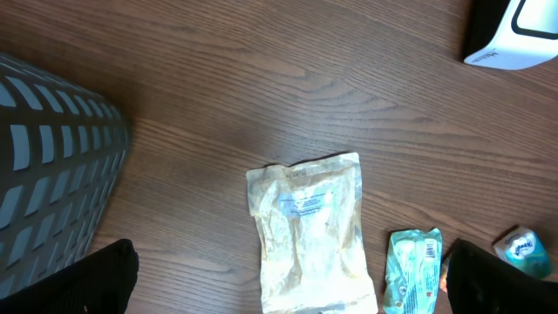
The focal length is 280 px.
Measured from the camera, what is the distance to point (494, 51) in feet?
1.09

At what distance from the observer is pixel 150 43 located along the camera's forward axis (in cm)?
34.5

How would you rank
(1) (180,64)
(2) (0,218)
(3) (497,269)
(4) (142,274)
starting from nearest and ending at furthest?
(3) (497,269) < (2) (0,218) < (1) (180,64) < (4) (142,274)

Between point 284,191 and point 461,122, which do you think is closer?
point 284,191

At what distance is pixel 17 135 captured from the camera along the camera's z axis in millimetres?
147

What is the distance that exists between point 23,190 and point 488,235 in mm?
532

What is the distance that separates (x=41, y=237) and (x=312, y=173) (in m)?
0.27

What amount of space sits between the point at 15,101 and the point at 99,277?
136 millimetres

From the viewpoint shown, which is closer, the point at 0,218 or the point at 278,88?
the point at 0,218

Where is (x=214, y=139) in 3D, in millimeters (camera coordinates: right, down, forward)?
(-87, -23, 367)

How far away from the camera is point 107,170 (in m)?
0.29

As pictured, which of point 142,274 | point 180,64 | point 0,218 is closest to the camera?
point 0,218

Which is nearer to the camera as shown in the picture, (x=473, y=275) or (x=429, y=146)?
(x=473, y=275)

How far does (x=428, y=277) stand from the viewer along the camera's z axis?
1.261ft

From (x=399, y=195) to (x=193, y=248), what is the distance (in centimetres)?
29.4

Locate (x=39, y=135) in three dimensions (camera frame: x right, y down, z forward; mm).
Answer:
(-142, -13, 165)

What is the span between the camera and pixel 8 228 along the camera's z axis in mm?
160

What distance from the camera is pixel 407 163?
0.39 metres

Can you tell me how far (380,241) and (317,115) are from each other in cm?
20.1

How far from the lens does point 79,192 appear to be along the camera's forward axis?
0.24 metres

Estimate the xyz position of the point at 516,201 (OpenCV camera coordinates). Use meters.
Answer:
(0.347, 0.065, 0.413)

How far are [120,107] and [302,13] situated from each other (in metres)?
0.26

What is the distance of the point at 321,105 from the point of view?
1.219 ft
